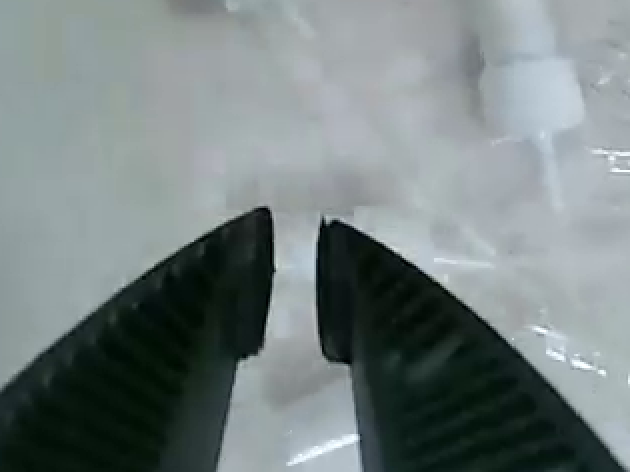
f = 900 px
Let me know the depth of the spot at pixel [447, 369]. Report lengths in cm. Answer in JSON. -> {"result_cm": 10.7}
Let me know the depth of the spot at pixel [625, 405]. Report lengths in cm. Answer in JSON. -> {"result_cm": 23.6}
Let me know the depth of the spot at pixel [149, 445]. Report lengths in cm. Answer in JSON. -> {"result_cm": 9.5}
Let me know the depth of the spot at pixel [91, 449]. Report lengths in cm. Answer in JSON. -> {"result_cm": 9.4}
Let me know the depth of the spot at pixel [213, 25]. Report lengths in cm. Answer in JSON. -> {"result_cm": 24.0}
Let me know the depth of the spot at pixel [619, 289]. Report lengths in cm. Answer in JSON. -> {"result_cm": 23.7}
